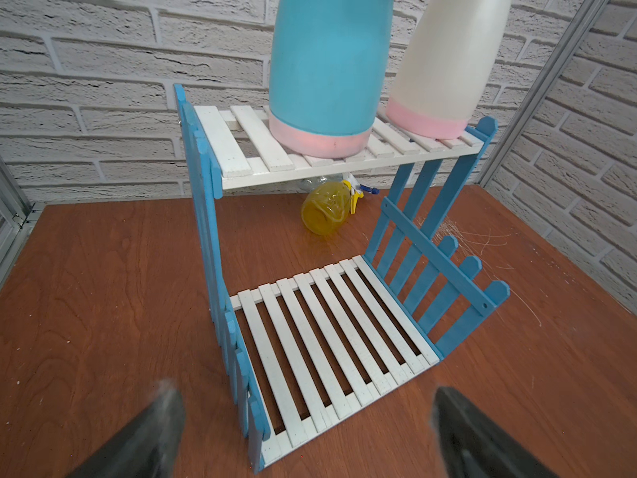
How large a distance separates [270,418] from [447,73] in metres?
0.385

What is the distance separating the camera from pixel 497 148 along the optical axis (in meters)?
0.850

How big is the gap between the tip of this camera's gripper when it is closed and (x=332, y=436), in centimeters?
28.4

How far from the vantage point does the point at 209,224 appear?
19.4cm

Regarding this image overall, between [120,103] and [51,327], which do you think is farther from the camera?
[120,103]

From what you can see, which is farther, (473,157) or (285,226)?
(285,226)

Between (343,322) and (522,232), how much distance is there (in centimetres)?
60.7

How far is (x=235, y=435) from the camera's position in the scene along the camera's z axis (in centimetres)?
30.1

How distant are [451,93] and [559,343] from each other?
1.626 feet

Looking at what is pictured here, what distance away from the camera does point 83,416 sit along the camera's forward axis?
0.943ft

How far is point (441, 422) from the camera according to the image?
90 mm

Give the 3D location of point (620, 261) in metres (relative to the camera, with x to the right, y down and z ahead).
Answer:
(0.684, 0.048, 0.628)

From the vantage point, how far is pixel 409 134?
0.269 m

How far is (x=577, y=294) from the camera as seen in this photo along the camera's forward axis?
589mm

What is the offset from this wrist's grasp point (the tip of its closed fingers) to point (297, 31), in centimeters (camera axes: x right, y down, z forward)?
(-1.0, -16.8, 6.8)

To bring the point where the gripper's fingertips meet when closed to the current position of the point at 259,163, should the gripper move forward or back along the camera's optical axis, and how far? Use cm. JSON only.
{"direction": "forward", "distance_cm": 9.1}

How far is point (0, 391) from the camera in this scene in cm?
28.9

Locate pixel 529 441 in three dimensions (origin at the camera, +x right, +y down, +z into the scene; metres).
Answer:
(0.282, 0.254, 0.359)

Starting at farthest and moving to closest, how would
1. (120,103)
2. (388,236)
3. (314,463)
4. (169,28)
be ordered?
(388,236) > (120,103) > (169,28) > (314,463)

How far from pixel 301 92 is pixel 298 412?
0.330 metres

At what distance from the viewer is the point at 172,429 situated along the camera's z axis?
8.4 cm

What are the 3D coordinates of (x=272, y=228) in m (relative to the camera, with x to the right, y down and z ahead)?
(-0.099, -0.020, 0.558)

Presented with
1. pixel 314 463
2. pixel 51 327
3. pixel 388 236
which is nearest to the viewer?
pixel 314 463

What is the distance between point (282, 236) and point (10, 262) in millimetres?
448

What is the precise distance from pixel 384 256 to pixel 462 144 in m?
0.233

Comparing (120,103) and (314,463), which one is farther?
(120,103)

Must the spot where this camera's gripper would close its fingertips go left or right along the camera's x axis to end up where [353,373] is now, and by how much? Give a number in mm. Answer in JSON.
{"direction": "right", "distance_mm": 50}
